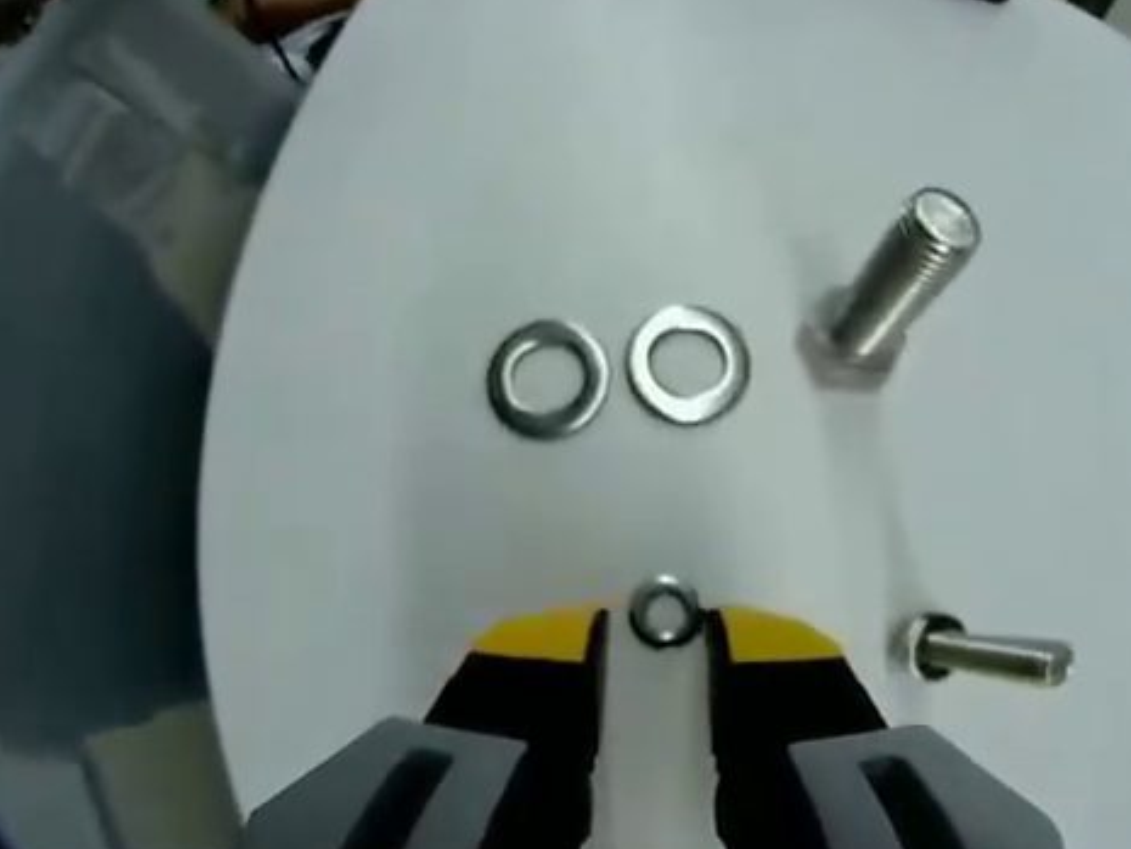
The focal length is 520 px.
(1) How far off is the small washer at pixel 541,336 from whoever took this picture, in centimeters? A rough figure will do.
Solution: 15
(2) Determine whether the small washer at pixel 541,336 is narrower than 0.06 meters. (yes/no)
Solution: yes
